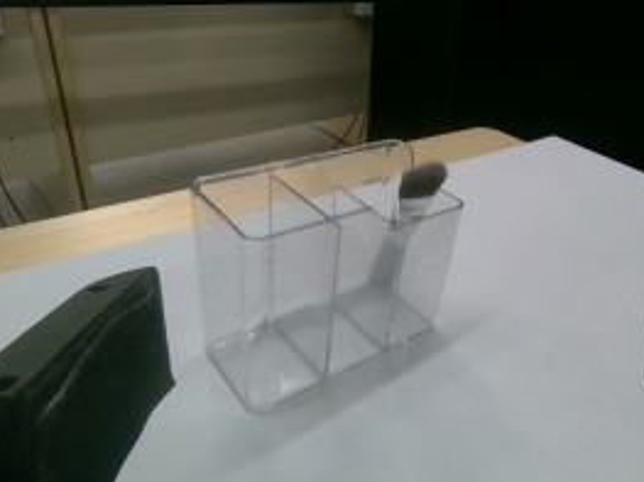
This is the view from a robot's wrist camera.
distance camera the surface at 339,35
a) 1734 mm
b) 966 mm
a
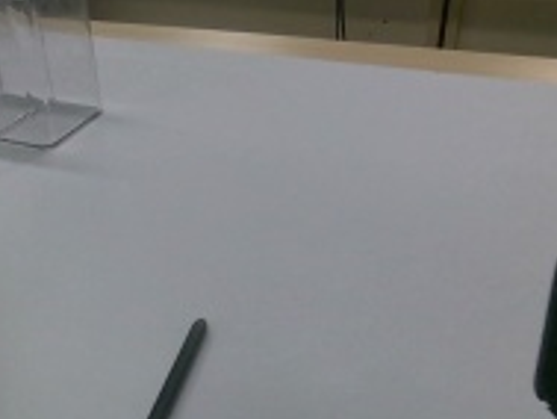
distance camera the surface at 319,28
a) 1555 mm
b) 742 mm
a
